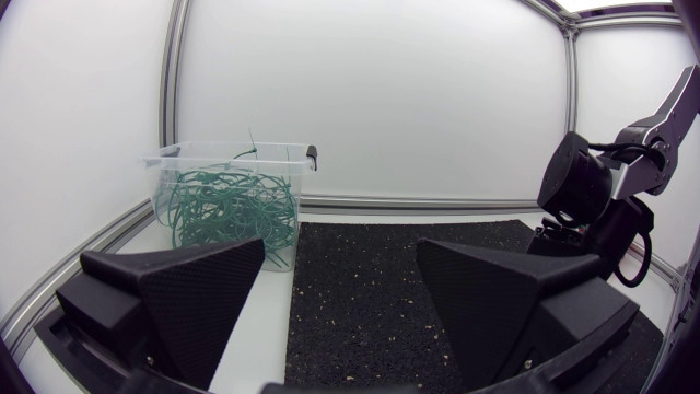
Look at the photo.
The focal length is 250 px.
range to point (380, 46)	0.556 meters.
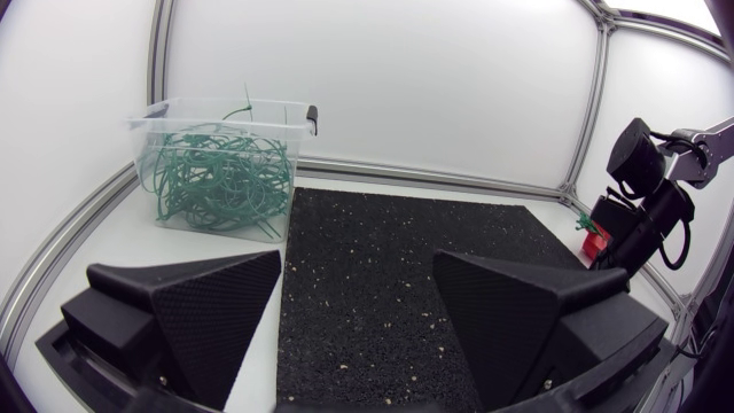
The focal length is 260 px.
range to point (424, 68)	0.556 meters.
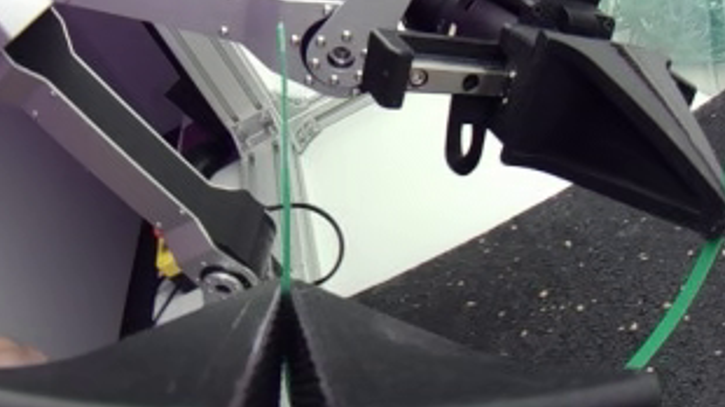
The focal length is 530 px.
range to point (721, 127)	0.438 meters.
